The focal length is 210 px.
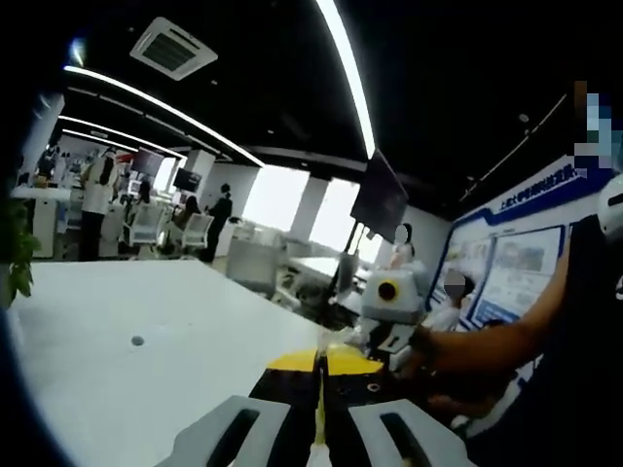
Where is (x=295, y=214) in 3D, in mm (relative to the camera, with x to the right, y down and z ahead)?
(-679, -1006, 5117)

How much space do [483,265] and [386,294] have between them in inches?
104.08

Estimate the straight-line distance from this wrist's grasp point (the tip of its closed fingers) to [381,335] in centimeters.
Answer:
15.2

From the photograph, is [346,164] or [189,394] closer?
[189,394]

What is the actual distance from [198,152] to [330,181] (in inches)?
160.41

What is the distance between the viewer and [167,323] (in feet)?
1.582

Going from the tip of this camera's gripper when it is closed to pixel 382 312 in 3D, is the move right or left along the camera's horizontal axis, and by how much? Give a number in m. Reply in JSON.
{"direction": "right", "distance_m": 0.075}

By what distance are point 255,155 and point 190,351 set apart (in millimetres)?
5389

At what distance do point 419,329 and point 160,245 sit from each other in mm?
4134

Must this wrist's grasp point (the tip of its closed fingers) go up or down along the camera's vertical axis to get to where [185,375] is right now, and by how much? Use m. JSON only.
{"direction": "down", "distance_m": 0.233}

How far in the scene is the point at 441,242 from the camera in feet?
13.187

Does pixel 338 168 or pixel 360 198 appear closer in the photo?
pixel 360 198

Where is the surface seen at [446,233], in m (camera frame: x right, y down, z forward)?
(2.769, -0.457, 4.002)

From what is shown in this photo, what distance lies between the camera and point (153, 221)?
1.937m

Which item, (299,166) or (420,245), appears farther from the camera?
(299,166)

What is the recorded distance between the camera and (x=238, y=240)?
5.080 ft

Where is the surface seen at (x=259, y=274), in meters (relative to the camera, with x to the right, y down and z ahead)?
(-0.498, 0.162, 1.578)

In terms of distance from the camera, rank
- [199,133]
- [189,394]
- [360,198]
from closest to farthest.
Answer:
[189,394] → [360,198] → [199,133]

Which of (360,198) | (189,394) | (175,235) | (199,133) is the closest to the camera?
(189,394)

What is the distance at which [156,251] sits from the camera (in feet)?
8.774

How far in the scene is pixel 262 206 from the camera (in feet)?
17.492

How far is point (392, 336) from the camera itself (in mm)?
235

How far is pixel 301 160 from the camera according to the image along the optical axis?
4.489 metres

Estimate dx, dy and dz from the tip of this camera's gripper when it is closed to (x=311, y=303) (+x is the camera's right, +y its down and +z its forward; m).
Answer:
(-0.122, 0.537, 2.322)

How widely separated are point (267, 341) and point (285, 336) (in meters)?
0.092

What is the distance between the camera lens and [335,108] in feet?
7.936

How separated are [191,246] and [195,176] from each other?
1284 mm
